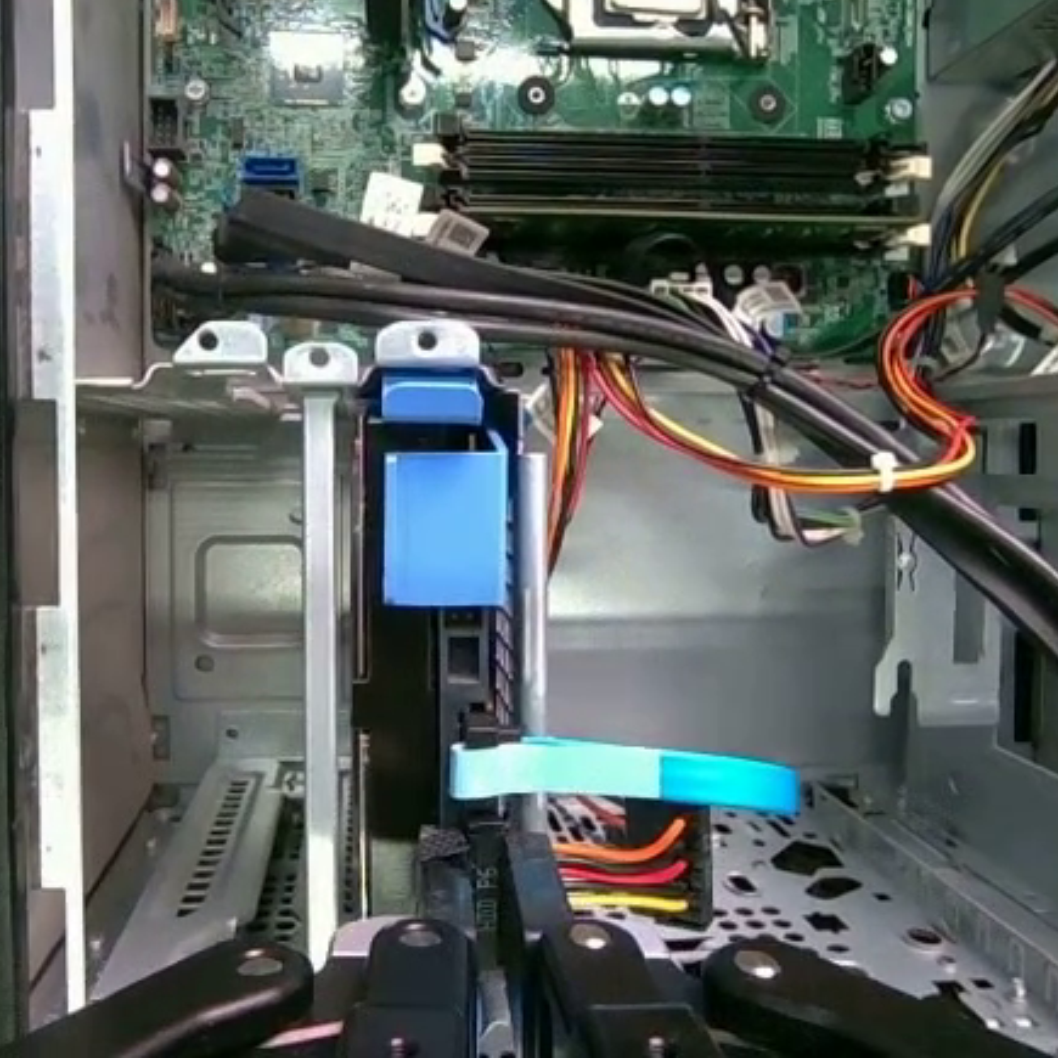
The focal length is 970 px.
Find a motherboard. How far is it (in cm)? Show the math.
Position in the image: (643, 86)
Opposite edges: (149, 121), (915, 121)
Apparent size = 915 - 149 = 766 px
Actual size ≈ 24.4 cm
Depth = focal length · actual size / apparent size = 970 · 24.4 / 766 = 30.9 cm
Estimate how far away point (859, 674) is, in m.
0.33
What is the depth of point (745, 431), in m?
0.33
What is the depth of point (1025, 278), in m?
0.32
